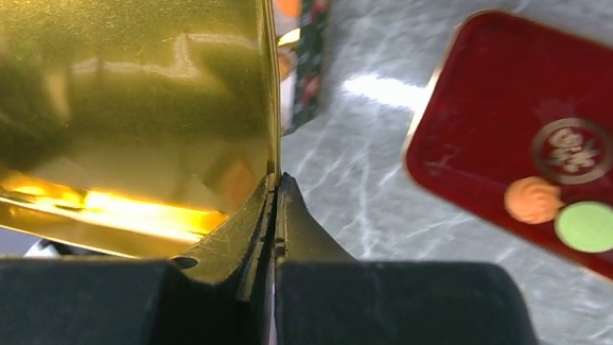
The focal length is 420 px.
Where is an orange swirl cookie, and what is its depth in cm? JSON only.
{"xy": [533, 202], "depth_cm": 34.2}
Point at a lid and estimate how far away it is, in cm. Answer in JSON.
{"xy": [111, 76], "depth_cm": 16.4}
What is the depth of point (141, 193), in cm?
19.0
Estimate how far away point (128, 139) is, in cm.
17.7
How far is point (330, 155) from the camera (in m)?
0.445
